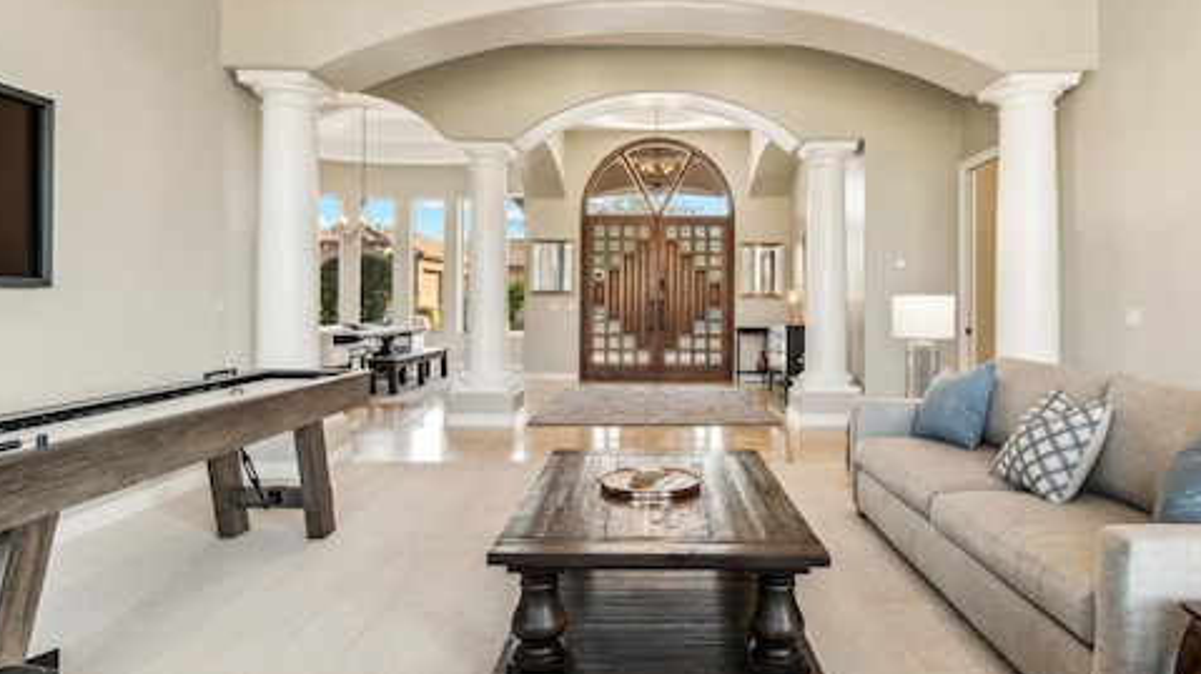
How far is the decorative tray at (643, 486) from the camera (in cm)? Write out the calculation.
Opposite edges: (597, 484), (701, 484)
True span ≈ 38.2 cm
Span in pixels = 701 - 597 = 104 px
Focal length ≈ 840 px
Distance from the camera = focal length * true span / span in pixels = 840 * 38.2 / 104 = 308.5 cm
